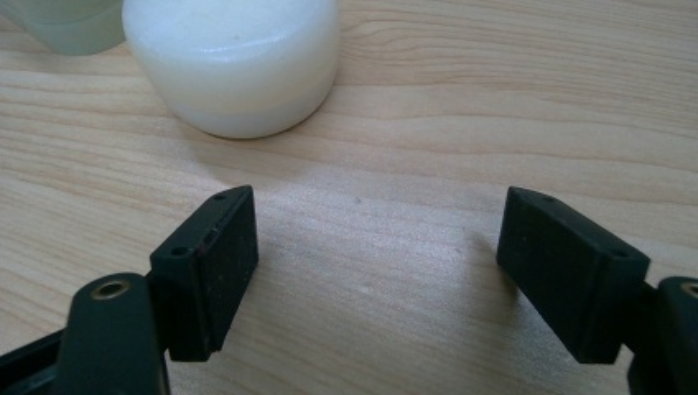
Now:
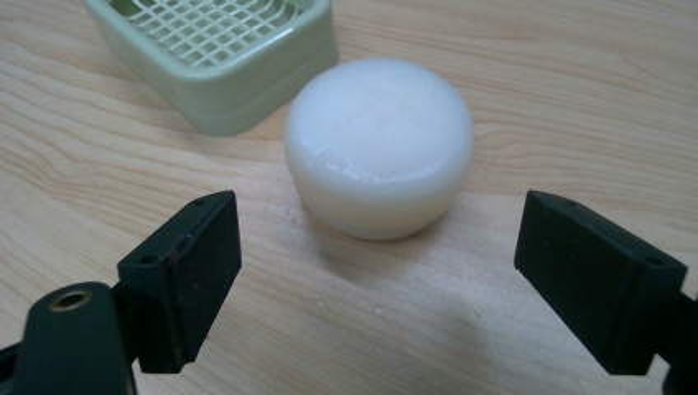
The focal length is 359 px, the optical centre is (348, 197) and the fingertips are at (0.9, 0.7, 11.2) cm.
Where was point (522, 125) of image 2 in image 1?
[411, 21]
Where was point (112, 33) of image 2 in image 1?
out of view
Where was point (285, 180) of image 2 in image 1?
[151, 91]
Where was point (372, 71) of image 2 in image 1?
out of view
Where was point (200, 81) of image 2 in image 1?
out of view
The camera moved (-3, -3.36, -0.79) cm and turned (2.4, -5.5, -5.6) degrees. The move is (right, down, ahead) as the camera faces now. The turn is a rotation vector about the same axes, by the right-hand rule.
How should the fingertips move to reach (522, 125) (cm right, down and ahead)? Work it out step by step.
In image 1: (411, 21)
Lens distortion: small
Without the rotation = (411, 21) rotated by (-2.4, 5.5, 5.6) degrees = (462, 44)
Disparity in y = 44 - 125 = -81 px
Pixels from centre = 44 - 197 = -153 px
Depth = (focal length * move down - pixels from centre * move ahead) / disparity = (359 * (-3.36) - (-153) * (-0.79)) / (-81) = (-1206.24 - 120.87) / (-81) = -1327.11 / (-81) = 16.4 cm
Right of the camera = (x - centre x) * depth / focal length = (522 - 348) * 16.4 / 359 = 7.9 cm
Down from the camera = (y - centre y) * depth / focal length = (125 - 197) * 16.4 / 359 = -3.3 cm
Offset = (right, down, depth) - fingertips = (7.9, -3.3, 16.4) - (0.9, 0.7, 11.2) = (7.0, -4.0, 5.2) cm
Between the fingers? no
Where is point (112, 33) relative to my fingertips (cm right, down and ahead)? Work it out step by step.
In image 1: out of view, so can't triangulate
Depth by eye ≈ 16.8 cm
Right of the camera ≈ -11.2 cm
Down from the camera ≈ -7.7 cm
Offset = (right, down, depth) - fingertips = (-11.2, -7.7, 16.8) - (0.9, 0.7, 11.2) = (-12.1, -8.4, 5.6) cm
Between the fingers? no
